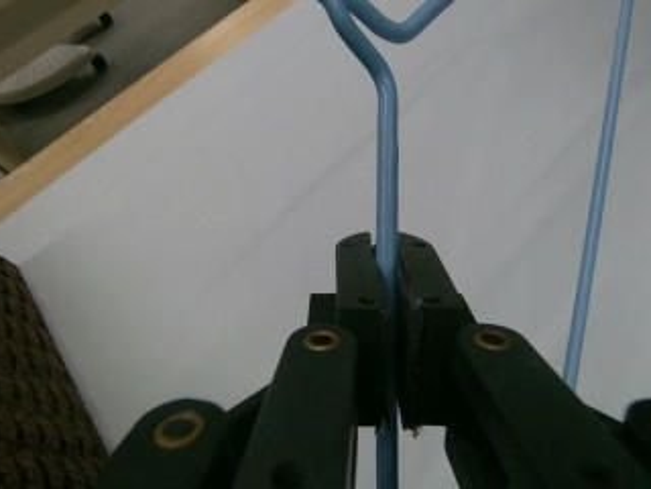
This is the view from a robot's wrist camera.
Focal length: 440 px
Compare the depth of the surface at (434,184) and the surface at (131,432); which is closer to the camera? the surface at (131,432)
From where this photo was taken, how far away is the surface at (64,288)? 32.6 cm
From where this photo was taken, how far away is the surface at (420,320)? 7.7 cm
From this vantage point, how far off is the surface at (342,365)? 6.6 cm
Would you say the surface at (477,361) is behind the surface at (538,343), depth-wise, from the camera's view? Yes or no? no
